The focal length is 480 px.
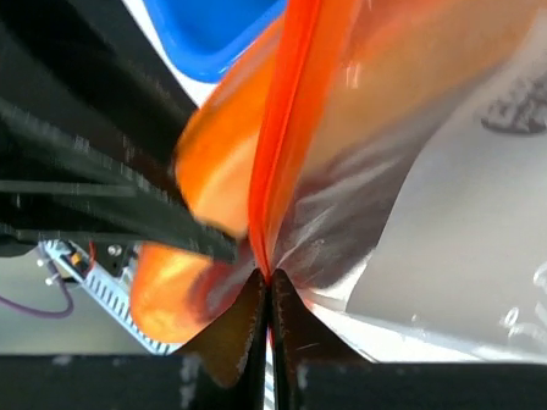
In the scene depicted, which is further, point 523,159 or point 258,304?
point 523,159

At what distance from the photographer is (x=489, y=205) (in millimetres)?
166

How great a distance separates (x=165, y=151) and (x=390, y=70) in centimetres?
7.0

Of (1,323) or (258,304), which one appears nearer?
(258,304)

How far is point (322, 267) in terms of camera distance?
16.7cm

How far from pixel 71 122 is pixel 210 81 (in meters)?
0.177

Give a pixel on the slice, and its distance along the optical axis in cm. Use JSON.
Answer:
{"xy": [210, 159], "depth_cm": 13.6}

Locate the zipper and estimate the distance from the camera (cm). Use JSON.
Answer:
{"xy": [294, 79], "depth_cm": 11.7}

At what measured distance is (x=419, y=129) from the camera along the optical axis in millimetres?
154

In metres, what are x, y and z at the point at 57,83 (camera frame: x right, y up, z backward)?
(-0.057, 0.032, -0.125)

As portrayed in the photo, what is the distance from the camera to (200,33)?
0.313m

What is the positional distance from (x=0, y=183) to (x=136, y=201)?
0.043 meters

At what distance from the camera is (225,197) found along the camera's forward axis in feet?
0.469

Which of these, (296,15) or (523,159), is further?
(523,159)

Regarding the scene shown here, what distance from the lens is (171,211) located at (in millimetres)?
145

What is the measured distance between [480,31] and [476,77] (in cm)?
1.4

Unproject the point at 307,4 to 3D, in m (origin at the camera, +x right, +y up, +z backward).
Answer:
(0.007, 0.046, -0.109)

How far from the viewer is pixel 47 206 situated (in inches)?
6.45

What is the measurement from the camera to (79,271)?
561mm
